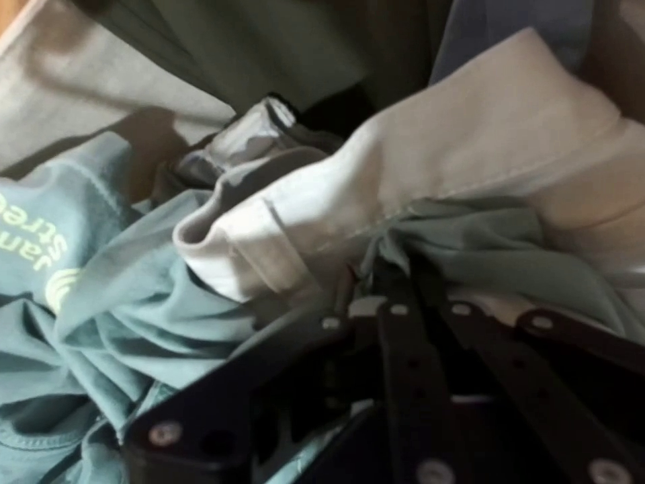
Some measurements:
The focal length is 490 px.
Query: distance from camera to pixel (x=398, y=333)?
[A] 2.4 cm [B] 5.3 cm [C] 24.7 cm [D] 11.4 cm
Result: D
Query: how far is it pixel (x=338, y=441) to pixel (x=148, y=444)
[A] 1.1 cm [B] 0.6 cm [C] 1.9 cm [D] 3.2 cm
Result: D
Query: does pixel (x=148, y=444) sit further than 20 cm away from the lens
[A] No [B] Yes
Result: A
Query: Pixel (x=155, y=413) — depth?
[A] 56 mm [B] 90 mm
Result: B
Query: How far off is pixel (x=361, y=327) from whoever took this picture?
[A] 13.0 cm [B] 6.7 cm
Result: A
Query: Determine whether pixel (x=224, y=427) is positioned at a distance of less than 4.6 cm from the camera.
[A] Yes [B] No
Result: B
